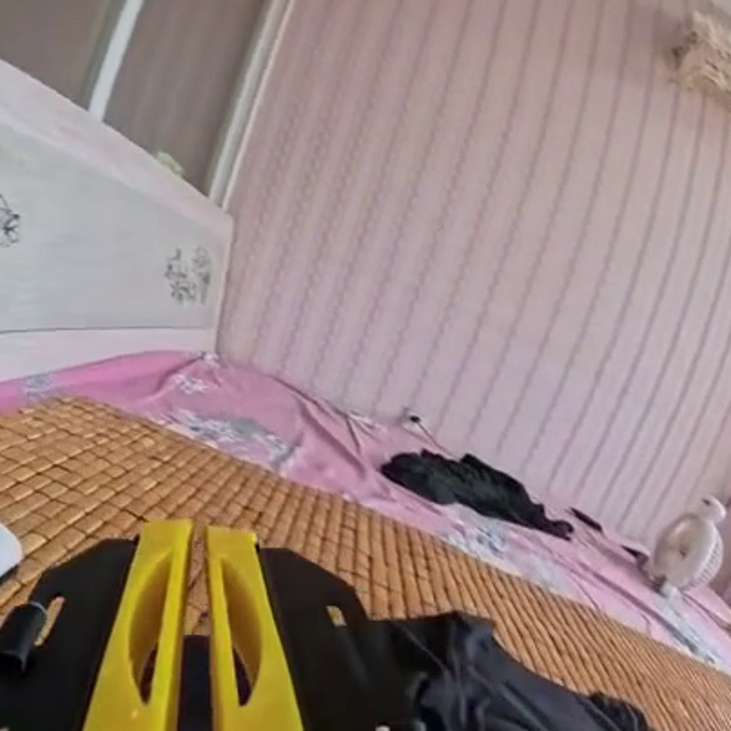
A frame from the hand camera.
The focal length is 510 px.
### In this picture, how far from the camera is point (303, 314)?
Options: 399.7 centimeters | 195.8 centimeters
195.8 centimeters

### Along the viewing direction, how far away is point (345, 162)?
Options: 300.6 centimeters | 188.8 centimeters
188.8 centimeters

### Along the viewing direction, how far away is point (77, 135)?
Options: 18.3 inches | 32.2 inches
32.2 inches

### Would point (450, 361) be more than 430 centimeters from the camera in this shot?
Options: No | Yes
No

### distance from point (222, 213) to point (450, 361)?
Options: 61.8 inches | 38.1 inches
38.1 inches

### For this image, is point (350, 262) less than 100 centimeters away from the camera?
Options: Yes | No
No

